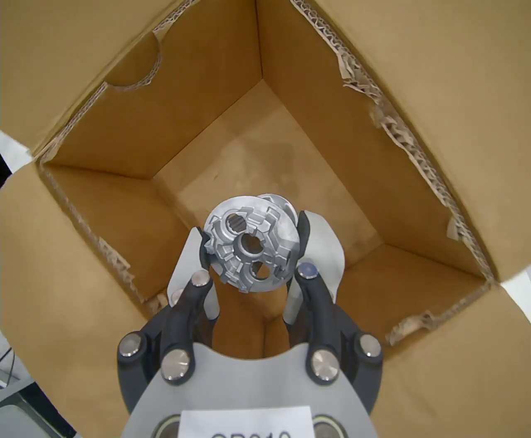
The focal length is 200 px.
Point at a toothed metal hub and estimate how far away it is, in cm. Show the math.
Pixel: (253, 244)
Edge pixels: (248, 196), (255, 291)
Span in pixels = sqrt((255 - 248)^2 + (291 - 196)^2) = 95 px
True span ≈ 6.0 cm
Depth = focal length * true span / span in pixels = 200 * 6.0 / 95 = 12.6 cm
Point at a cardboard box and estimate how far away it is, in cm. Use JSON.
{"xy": [386, 118], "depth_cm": 13.6}
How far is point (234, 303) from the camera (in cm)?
27.3
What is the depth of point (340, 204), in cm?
29.3
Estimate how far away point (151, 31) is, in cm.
13.5
